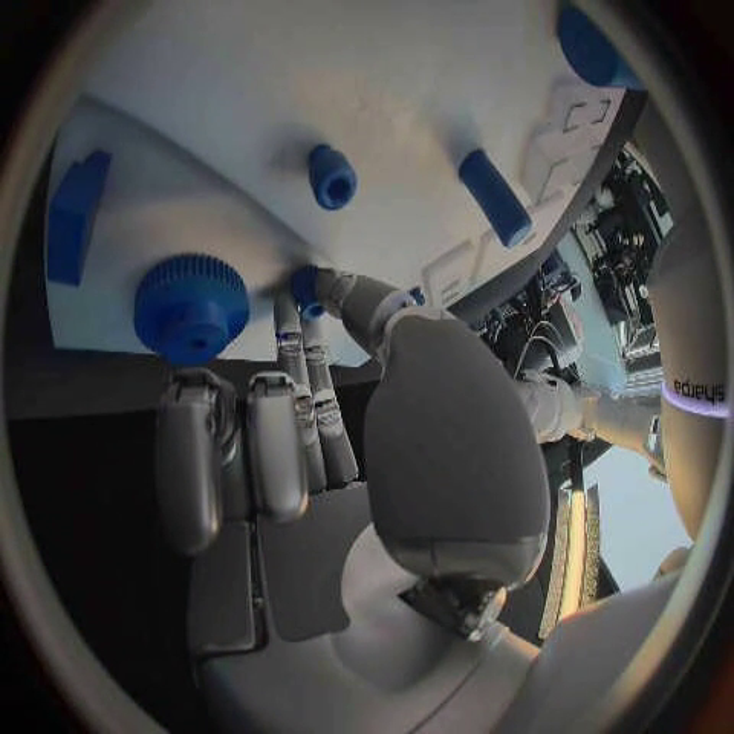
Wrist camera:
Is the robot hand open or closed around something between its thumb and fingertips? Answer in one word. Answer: Closed
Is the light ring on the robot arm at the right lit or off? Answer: It is lit
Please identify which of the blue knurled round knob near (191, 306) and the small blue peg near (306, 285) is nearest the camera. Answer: the blue knurled round knob
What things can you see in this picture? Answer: A grey robotic hand, several blue parts including a toothed wheel and cylinders, a pale work surface, and some machinery and cables in the background.
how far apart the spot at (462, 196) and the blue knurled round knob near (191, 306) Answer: 15.0 cm
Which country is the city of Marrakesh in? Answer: Marrakesh is in Morocco.
